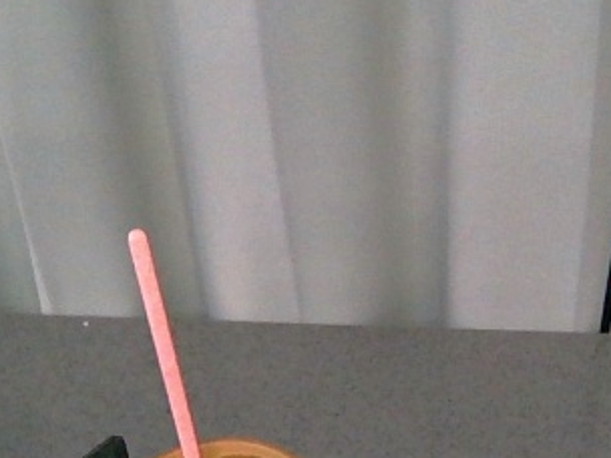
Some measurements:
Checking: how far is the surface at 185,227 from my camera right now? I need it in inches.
25.9 in
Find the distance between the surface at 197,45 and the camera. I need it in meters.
0.548 m
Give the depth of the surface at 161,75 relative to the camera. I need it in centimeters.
59.6 cm
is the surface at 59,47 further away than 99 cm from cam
no
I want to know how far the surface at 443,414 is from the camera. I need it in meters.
0.522 m
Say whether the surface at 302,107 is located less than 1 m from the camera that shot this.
yes
